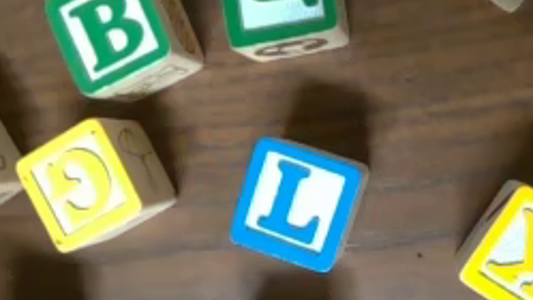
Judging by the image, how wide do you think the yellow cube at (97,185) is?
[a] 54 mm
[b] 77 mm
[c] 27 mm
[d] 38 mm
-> d
